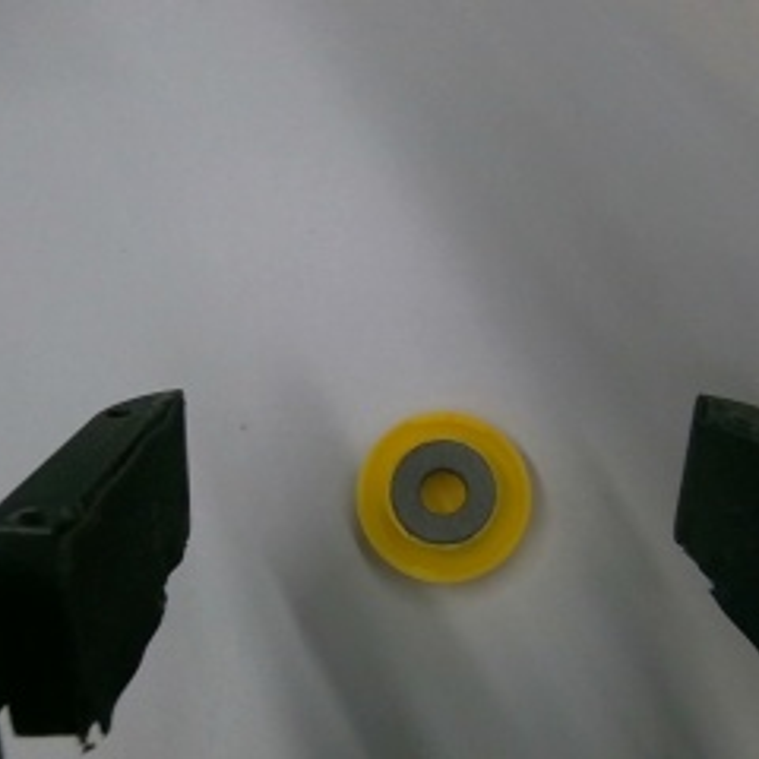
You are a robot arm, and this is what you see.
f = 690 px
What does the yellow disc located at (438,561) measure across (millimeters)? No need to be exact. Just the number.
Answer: 30
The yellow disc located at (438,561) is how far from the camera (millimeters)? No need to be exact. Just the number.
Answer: 116
